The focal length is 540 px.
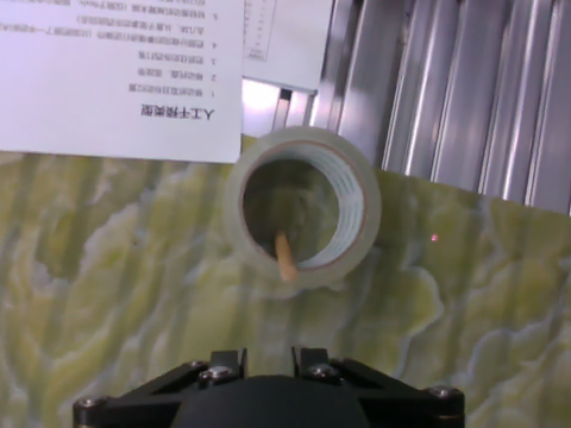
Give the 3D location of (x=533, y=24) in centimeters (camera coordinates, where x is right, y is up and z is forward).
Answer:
(19.7, 15.1, 42.9)

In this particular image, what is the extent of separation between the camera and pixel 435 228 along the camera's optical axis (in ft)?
1.327

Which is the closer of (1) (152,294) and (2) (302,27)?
(1) (152,294)

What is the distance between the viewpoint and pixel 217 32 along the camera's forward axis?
38.5 centimetres

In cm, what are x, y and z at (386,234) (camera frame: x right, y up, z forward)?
(7.4, -1.5, 39.8)

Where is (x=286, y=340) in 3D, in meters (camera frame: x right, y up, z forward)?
(0.000, -0.090, 0.381)

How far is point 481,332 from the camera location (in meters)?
0.405

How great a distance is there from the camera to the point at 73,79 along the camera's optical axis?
367 mm

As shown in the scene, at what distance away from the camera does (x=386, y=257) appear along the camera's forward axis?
397 millimetres

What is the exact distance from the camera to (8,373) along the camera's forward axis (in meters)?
0.351

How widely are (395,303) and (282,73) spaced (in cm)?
18.8

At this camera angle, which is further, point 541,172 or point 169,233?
point 541,172

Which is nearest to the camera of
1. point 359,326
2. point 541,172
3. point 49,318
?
point 49,318

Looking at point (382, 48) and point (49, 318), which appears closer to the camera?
point (49, 318)

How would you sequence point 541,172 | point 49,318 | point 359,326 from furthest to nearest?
1. point 541,172
2. point 359,326
3. point 49,318

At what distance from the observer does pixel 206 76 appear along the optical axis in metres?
0.382

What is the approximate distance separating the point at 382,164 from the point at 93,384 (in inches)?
10.00

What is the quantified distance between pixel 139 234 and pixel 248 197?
3.11 inches

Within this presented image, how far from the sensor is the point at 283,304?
1.256 ft

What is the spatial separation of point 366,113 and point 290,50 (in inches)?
2.88

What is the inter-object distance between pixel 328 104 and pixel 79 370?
0.833ft

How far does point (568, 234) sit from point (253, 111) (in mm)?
261

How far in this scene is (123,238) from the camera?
1.205ft
